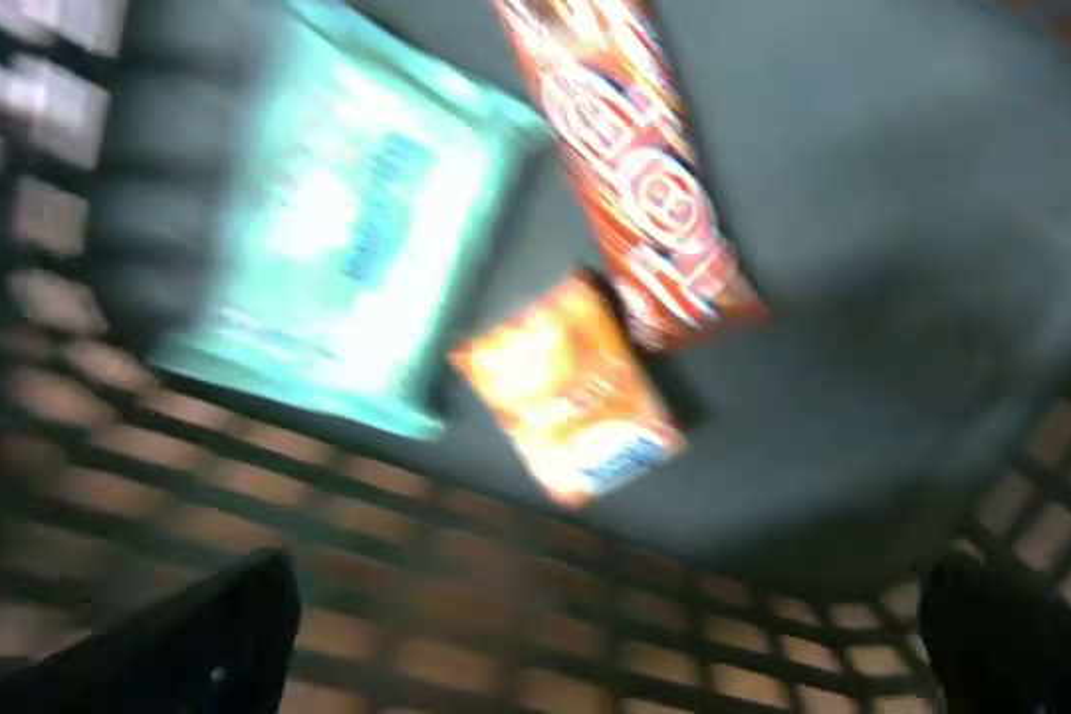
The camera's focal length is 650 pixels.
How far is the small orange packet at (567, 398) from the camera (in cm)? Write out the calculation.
Real span ≈ 5.6 cm
Edges: (507, 438), (637, 354)
Apparent span = √((637 − 507)² + (438 − 354)²) = 155 px
Depth = focal length × real span / apparent span = 650 × 5.6 / 155 = 23.5 cm
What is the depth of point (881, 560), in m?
0.30
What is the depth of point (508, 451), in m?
0.26
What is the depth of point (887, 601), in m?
0.29
